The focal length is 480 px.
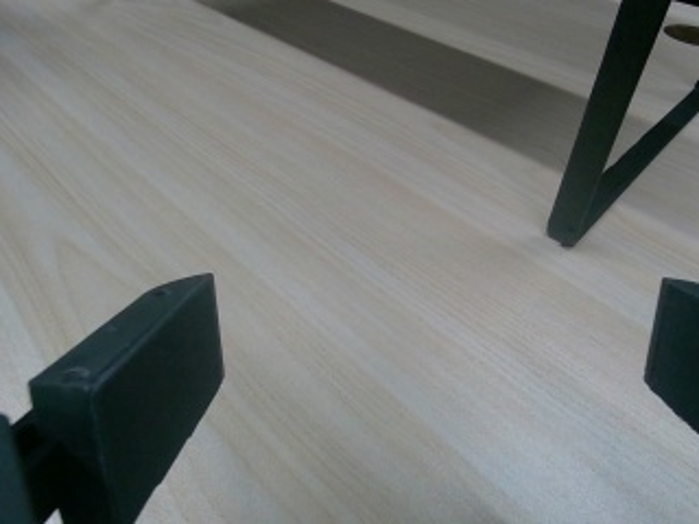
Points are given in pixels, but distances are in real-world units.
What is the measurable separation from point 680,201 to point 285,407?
0.205 m

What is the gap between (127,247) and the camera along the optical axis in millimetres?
200

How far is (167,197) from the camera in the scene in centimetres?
22.3

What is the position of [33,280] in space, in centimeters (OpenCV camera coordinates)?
(-11.8, 0.7, 18.8)

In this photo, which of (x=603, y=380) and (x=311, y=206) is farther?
(x=311, y=206)

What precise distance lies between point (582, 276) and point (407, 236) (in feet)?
0.239

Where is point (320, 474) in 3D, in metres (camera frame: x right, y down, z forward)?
(-0.008, 0.059, 0.133)

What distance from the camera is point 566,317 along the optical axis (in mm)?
170

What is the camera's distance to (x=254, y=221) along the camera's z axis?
0.211 meters

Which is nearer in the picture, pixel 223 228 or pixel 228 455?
pixel 228 455

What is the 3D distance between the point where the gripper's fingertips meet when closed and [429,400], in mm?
52

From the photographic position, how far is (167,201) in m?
0.220

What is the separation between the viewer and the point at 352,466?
134mm

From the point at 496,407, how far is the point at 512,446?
13mm

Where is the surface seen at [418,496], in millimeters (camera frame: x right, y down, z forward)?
(19, 64, 127)

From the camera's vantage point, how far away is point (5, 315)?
0.177 meters

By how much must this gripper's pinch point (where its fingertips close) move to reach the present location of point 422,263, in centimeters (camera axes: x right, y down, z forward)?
(1.2, -0.6, 8.0)

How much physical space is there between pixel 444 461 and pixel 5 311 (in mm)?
160

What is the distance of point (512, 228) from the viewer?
0.206 metres

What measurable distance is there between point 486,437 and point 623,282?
0.092 meters

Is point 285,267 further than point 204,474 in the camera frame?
Yes

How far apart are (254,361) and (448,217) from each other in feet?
0.347

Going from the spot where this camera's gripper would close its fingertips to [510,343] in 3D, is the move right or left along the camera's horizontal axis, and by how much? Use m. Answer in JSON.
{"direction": "right", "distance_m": 0.038}

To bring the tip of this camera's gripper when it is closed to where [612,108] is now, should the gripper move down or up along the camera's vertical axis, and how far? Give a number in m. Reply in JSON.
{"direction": "up", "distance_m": 0.058}

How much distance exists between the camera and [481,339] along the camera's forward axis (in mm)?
164
